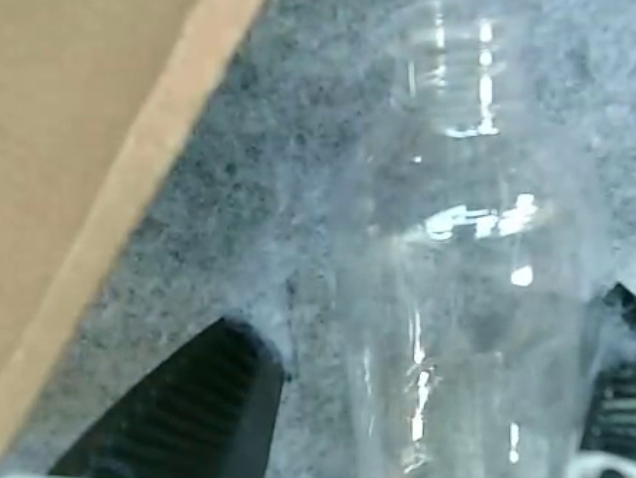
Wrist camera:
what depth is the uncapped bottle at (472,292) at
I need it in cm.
12.6 cm
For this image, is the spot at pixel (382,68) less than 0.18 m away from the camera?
yes
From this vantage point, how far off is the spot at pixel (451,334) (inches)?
5.2 in
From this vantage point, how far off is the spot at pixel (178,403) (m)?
0.096 m
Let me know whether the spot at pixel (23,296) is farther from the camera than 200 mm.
no
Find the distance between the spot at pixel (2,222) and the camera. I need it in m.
0.126 m
